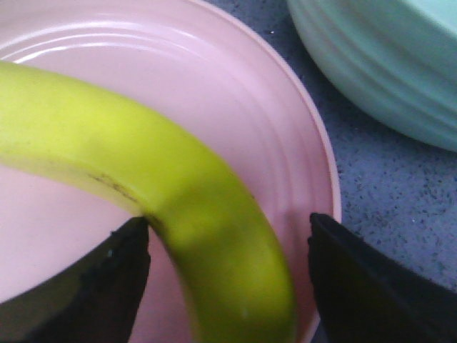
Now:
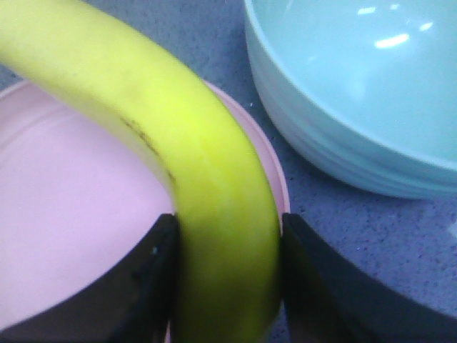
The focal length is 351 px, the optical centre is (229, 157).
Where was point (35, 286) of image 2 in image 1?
out of view
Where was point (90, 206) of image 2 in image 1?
hidden
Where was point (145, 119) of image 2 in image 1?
moved
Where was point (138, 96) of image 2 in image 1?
moved
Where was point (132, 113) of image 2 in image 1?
moved
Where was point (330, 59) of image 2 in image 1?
out of view
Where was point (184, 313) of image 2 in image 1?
on the gripper
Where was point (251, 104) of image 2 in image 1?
[273, 30]
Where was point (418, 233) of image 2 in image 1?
out of view
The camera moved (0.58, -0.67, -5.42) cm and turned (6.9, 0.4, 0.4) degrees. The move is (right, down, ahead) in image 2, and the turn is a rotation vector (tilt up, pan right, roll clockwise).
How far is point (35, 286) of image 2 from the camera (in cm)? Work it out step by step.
In image 1: out of view, so can't triangulate
Estimated depth ~ 18.3 cm
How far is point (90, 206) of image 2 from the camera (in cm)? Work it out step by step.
In image 1: hidden, so can't triangulate
Estimated depth ~ 20.6 cm
